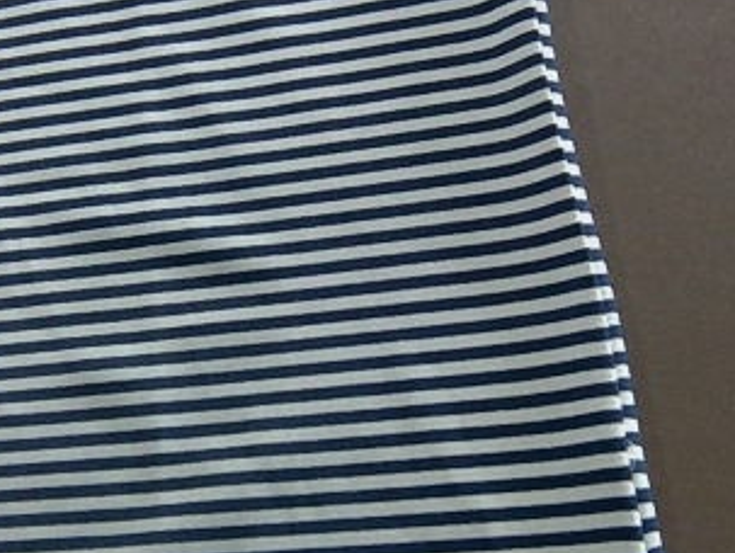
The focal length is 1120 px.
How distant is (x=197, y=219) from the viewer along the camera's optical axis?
0.290 meters

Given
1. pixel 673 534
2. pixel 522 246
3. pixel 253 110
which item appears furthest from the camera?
pixel 253 110

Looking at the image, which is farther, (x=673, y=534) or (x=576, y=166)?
(x=576, y=166)

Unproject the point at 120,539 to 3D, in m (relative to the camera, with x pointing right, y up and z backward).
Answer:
(-0.060, -0.064, -0.272)

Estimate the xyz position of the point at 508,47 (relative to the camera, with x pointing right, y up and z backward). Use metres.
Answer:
(0.036, 0.058, -0.284)

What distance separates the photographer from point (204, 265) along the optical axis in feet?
0.939

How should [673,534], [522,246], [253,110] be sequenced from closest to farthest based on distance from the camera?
[673,534], [522,246], [253,110]

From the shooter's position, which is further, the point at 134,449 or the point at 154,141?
the point at 154,141

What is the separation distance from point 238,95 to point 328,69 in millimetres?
25

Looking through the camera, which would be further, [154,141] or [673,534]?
[154,141]

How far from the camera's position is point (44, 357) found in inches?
11.36

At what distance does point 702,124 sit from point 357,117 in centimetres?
8.6

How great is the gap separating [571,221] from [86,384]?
0.418 feet

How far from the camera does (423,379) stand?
26.8cm

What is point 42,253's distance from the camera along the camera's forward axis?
0.297 metres

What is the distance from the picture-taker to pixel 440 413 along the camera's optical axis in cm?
26.5

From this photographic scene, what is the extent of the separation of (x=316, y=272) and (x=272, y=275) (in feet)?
0.037

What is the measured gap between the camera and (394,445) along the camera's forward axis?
0.871ft

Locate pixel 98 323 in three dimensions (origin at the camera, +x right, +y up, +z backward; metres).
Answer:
(-0.069, -0.012, -0.288)

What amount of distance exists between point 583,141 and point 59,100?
0.141 metres

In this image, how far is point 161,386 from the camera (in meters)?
0.280

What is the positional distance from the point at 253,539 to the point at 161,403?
1.62 inches

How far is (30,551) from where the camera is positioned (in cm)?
27.6
